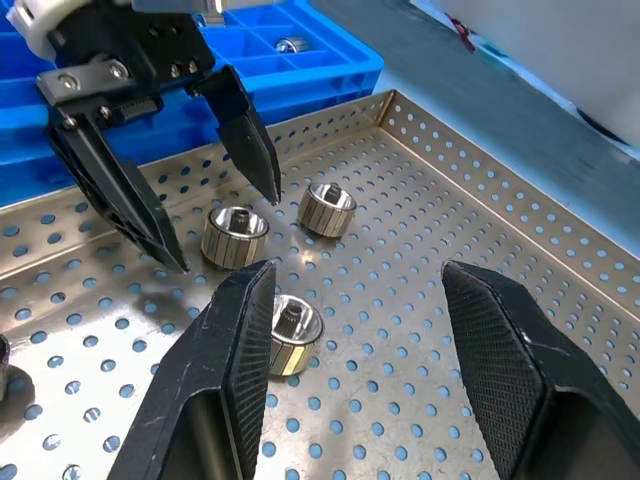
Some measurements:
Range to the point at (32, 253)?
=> Roughly 0.187 meters.
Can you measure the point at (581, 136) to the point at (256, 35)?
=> Roughly 0.450 meters.
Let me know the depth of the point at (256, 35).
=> Roughly 0.342 meters.
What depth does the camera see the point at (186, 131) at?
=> Roughly 0.240 meters.
